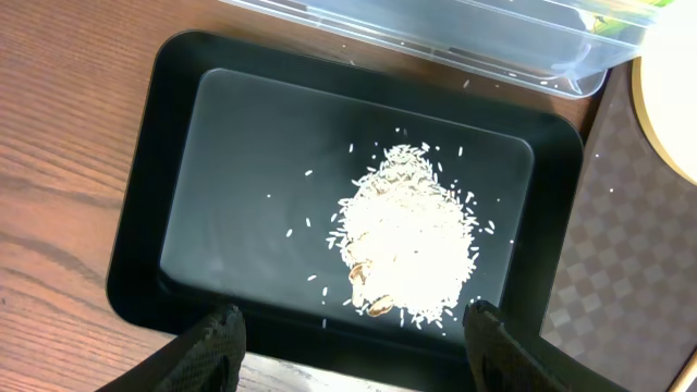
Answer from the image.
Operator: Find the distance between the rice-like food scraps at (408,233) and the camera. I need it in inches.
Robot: 10 in
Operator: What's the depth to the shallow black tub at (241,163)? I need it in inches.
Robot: 10 in
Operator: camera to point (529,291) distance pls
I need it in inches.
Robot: 9 in
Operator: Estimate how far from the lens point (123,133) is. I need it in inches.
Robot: 10 in
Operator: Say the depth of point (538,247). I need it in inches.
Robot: 9 in
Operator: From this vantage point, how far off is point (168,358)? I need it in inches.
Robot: 3 in
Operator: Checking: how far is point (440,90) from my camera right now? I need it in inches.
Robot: 9 in
